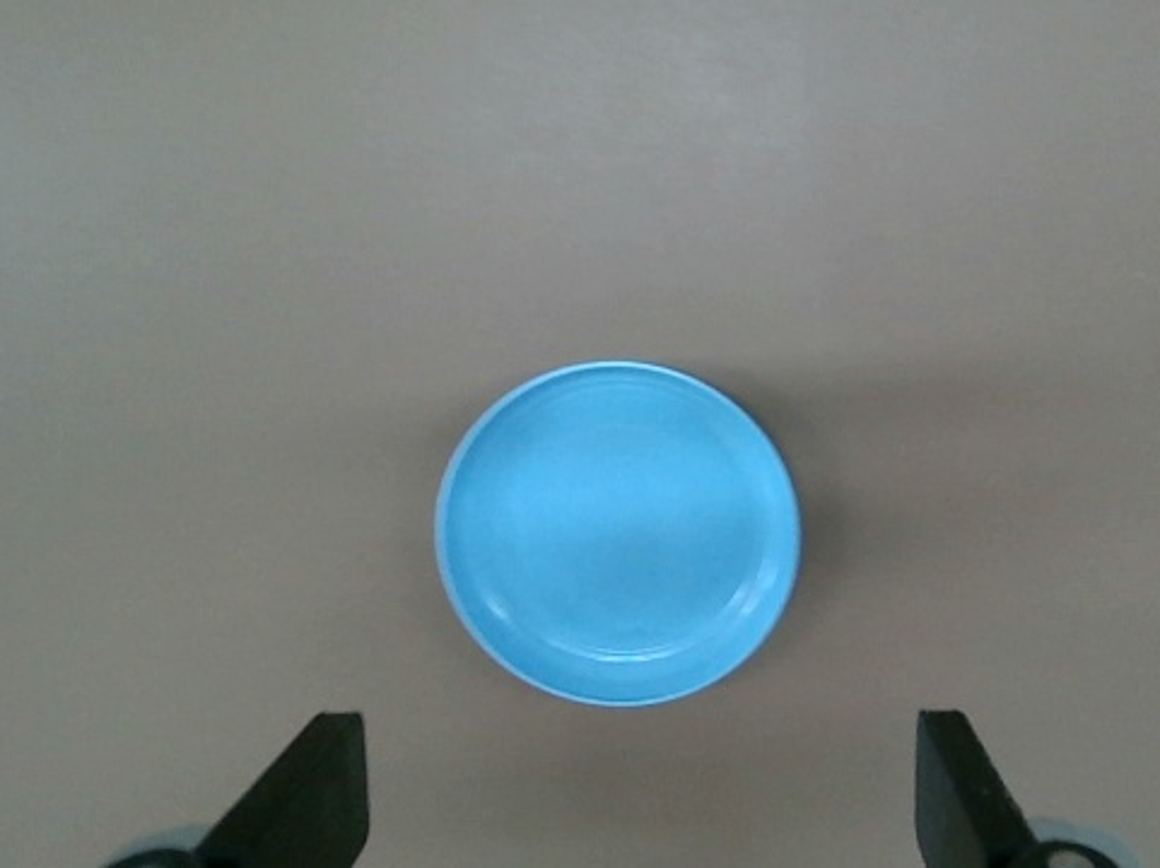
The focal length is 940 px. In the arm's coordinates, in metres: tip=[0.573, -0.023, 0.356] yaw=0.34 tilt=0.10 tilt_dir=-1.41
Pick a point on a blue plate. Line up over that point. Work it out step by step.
Blue plate: pixel (616, 509)
Going straight down, the gripper lands at: (696, 365)
Offset right in the image ~ -0.047 m
Offset up in the image ~ -0.081 m
Image right, in the arm's axes = (cos(yaw), sin(yaw)) = (cos(0.34), sin(0.34)) = (0.943, 0.333)
Image up, in the arm's axes = (-sin(yaw), cos(yaw)) = (-0.333, 0.943)
Move = offset right * image right + offset up * image up = -0.047 * (0.943, 0.333) + (-0.081) * (-0.333, 0.943) = (-0.017, -0.092) m
Goal = tip + move = (0.573, -0.023) + (-0.017, -0.092) = (0.556, -0.115) m
Length of the move = sqrt((-0.017)**2 + (-0.092)**2) = 0.094 m
Lined up before moving (within 0.02 m)? 0.094 >= 0.02, so no
